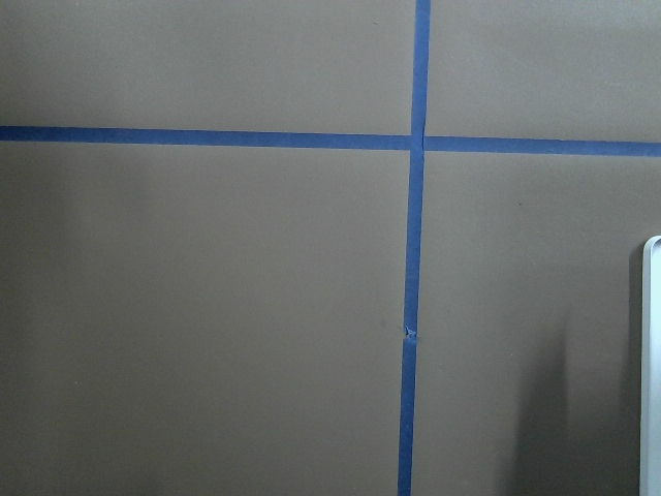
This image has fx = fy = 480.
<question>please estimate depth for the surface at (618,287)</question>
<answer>About 34 centimeters from the camera.</answer>
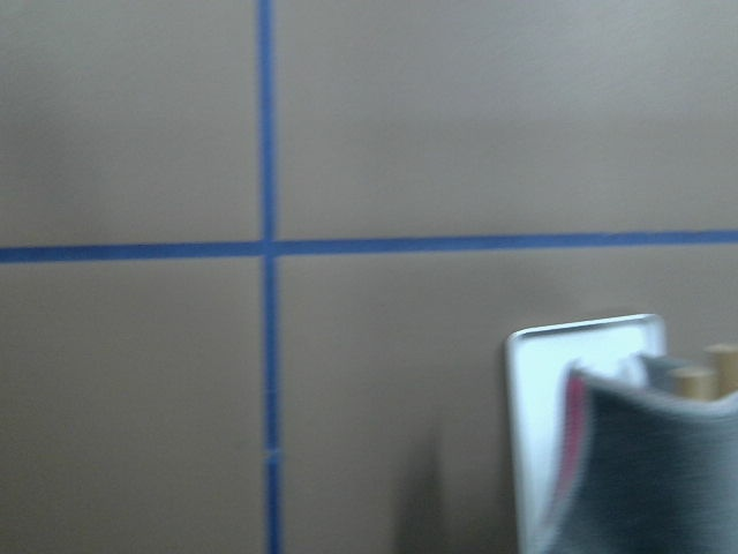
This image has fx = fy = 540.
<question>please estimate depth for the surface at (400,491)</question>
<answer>About 36 centimeters from the camera.</answer>
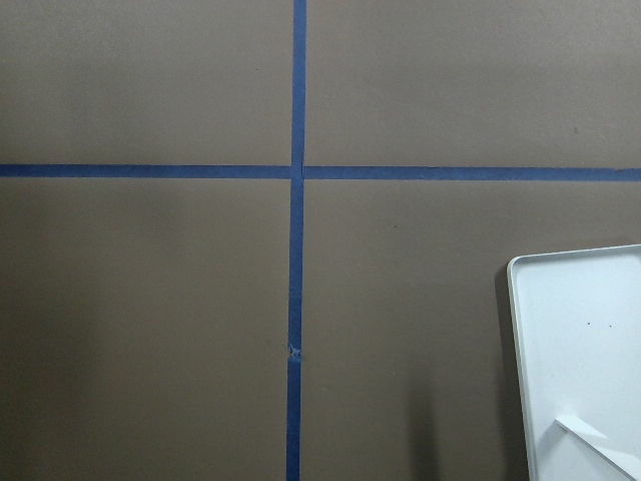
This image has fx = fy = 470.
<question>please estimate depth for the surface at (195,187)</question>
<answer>About 35 centimeters from the camera.</answer>
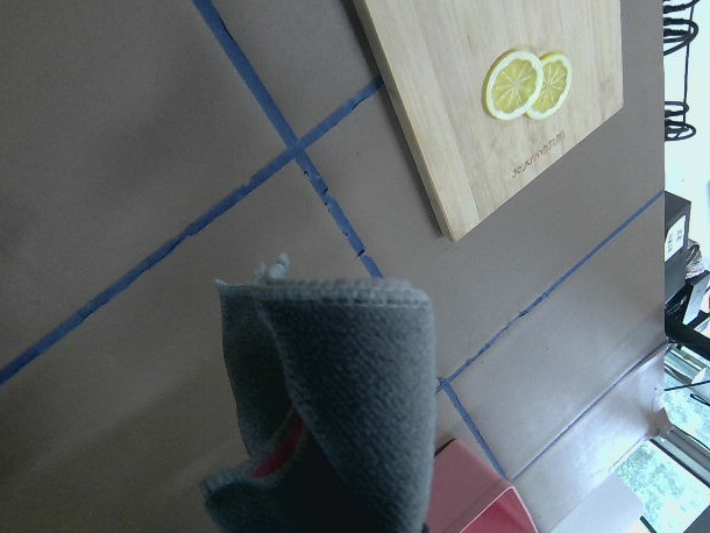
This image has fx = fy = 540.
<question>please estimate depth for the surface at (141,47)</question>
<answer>About 32 centimeters from the camera.</answer>
